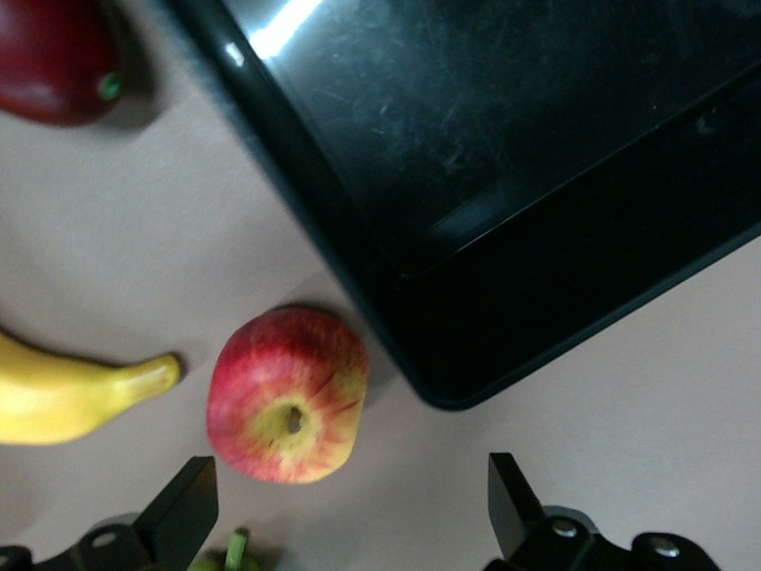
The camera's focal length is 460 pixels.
Reaching the apple @ (289,381) means the fingers travel 1.0 in to the left, 1.1 in up and 0.4 in forward.
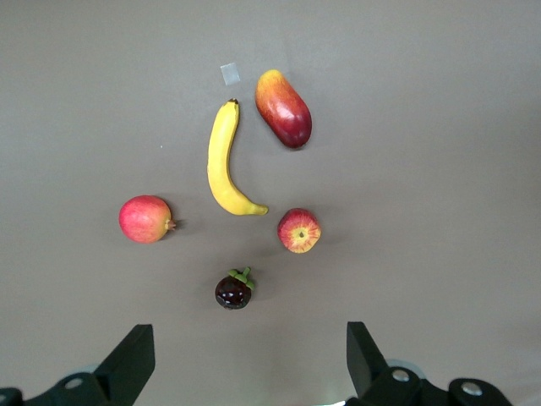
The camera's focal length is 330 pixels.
Reaching the banana means the fingers travel 2.3 in to the left, 1.7 in up and 14.6 in forward.
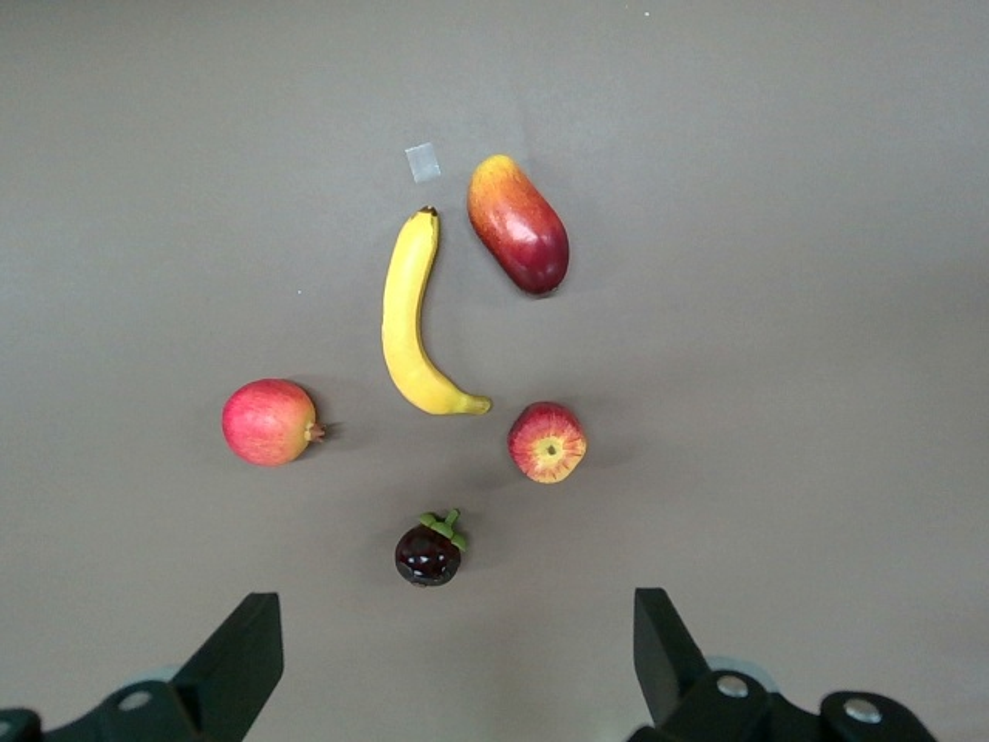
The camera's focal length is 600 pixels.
Reaching the banana means the fingers travel 2.4 in to the left, 1.0 in up and 14.8 in forward.
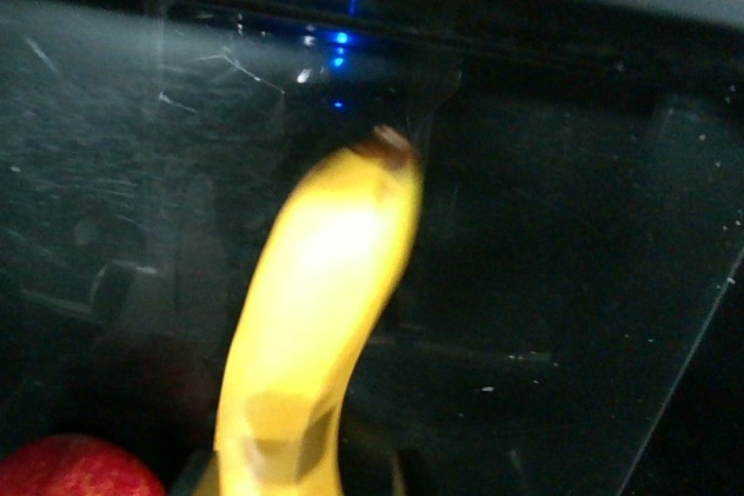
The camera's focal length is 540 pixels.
Reaching the apple @ (58,489) means the fingers travel 3.2 in to the left, 0.3 in down and 0.3 in forward.
